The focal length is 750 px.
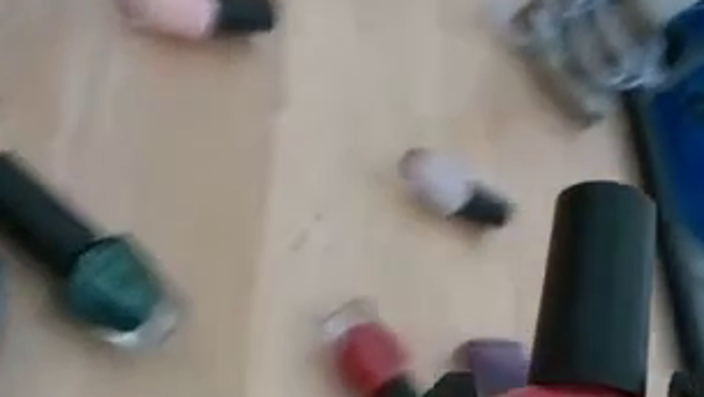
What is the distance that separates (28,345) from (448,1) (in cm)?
33.2

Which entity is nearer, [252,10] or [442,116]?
[252,10]

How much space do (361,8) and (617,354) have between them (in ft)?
1.056

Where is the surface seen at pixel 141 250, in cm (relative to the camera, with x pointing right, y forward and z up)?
(-5.7, 22.0, -1.5)

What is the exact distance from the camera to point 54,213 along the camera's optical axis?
21.0 cm

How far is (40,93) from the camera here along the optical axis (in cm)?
24.3

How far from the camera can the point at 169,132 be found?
26.7 cm

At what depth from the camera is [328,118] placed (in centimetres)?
32.7

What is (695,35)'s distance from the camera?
2.844 meters

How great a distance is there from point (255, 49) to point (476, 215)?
0.121 metres

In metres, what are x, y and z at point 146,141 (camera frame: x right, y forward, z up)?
(-0.064, 0.259, 0.017)

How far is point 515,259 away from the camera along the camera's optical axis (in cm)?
37.3

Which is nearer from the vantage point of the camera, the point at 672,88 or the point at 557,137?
the point at 557,137

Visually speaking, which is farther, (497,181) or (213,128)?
(497,181)

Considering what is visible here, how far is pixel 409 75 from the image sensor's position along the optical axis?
0.389 metres

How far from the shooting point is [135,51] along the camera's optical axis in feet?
0.905

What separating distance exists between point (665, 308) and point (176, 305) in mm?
350
